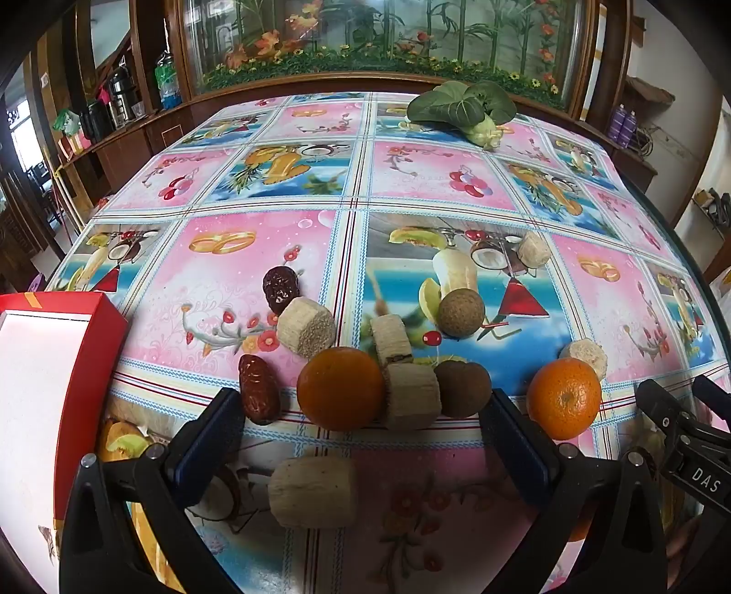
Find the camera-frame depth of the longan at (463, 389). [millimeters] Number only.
92
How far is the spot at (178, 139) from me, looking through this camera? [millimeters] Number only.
906
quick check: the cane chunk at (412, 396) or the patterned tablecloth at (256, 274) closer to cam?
cane chunk
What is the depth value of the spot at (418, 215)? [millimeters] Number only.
182
